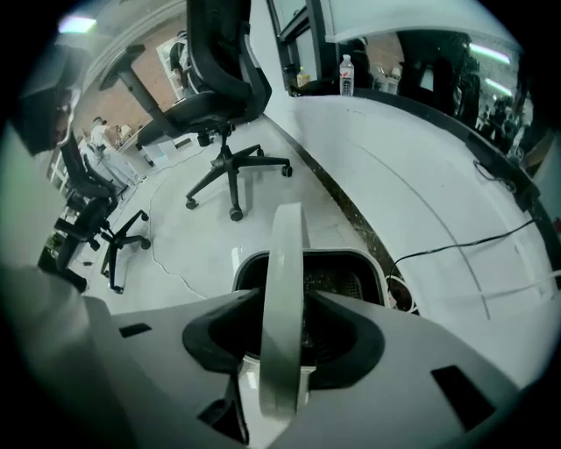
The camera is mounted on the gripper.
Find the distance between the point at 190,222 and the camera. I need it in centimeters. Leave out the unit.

68.3

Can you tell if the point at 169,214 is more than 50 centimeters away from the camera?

yes

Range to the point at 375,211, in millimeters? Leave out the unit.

348

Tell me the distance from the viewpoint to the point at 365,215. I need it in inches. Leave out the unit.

15.8

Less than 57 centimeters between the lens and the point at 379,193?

yes

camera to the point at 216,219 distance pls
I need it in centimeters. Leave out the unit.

65.7

